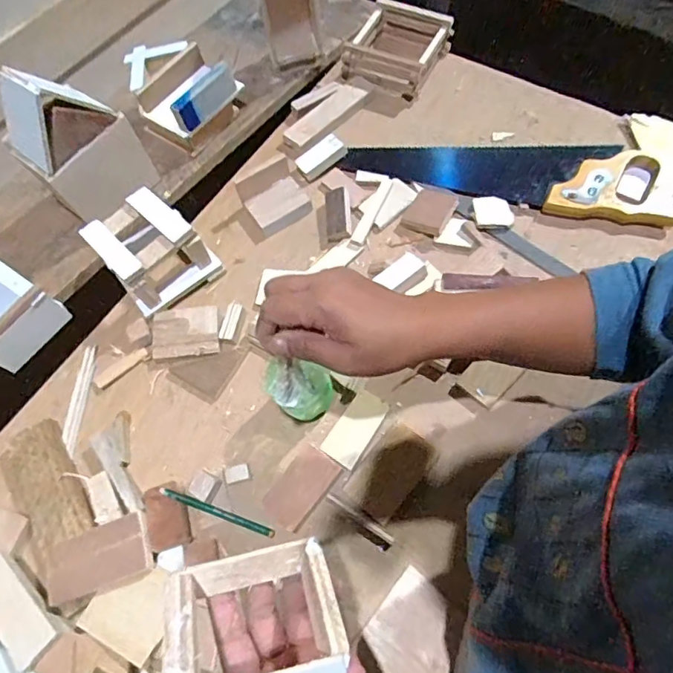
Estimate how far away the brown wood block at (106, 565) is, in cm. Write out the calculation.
Endpoints: (46, 583), (149, 540)
Physical span ≈ 10.4 cm
Apparent span = sqrt((149 - 46)^2 + (583 - 540)^2) = 112 px
Focal length ≈ 510 px
Distance from the camera = focal length * physical span / apparent span = 510 * 10.4 / 112 = 47.4 cm
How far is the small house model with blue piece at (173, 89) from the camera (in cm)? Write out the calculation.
Endpoints: (127, 53), (224, 127)
Physical span ≈ 16.8 cm
Apparent span = sqrt((224 - 127)^2 + (127 - 53)^2) = 122 px
Distance from the camera = focal length * physical span / apparent span = 510 * 16.8 / 122 = 70.2 cm
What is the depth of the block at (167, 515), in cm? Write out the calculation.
Endpoints: (158, 486), (170, 548)
Physical span ≈ 6.2 cm
Apparent span = sqrt((170 - 158)^2 + (548 - 486)^2) = 63 px
Distance from the camera = focal length * physical span / apparent span = 510 * 6.2 / 63 = 50.2 cm
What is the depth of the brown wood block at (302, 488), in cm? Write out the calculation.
Endpoints: (326, 454), (274, 524)
Physical span ≈ 8.6 cm
Apparent span = sqrt((326 - 274)^2 + (524 - 454)^2) = 87 px
Distance from the camera = focal length * physical span / apparent span = 510 * 8.6 / 87 = 50.4 cm
